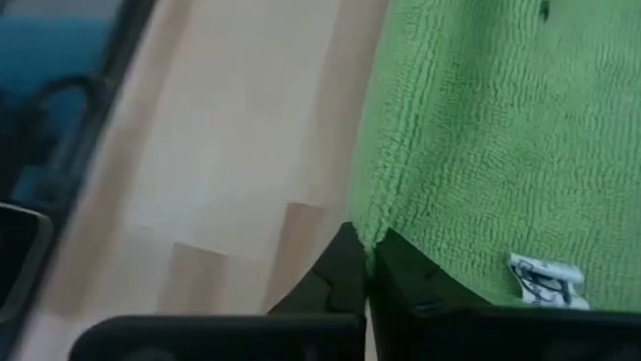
Need depth of the surface at (110, 262) from the camera. I need it in cm.
17
What's the distance from my viewpoint to the surface at (250, 262) (cm)?
16
Is it the surface at (348, 254) or the surface at (144, 136) that's closer to the camera?
surface at (348, 254)
Tell me the distance between the camera and the surface at (159, 122). I need it in cm.
18
Give the depth of the surface at (84, 290) relative to the camera. I need it in cm.
16
From the camera's point of view, is the surface at (73, 189) more than 40 cm away? Return a boolean.
false
Please determine how far apart the surface at (144, 136) and the surface at (73, 189) are. I need it in cm.
4
